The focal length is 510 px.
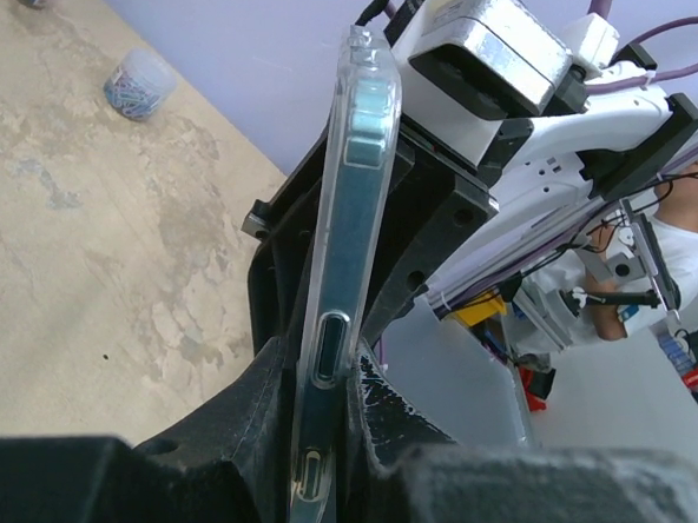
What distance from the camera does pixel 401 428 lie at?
8.0 centimetres

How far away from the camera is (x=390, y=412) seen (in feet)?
0.28

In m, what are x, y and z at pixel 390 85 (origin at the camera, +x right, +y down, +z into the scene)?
(0.008, -0.032, 0.093)

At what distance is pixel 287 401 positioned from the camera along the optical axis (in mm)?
106

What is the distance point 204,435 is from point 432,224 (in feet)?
0.48

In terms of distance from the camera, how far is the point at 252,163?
732 millimetres

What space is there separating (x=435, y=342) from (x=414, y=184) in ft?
2.21

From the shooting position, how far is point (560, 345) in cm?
153.9

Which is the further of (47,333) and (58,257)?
(58,257)

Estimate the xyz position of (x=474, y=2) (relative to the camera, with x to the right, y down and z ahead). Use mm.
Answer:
(40, -82, 159)

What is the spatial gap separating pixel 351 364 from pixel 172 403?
1.100 ft

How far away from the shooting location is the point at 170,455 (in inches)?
2.59

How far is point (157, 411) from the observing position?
386mm

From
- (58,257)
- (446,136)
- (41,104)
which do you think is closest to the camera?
(446,136)

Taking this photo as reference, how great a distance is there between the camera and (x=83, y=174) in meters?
0.46

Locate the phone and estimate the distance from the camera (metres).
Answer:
(354, 197), 0.096 metres

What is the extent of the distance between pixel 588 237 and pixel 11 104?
2.716ft
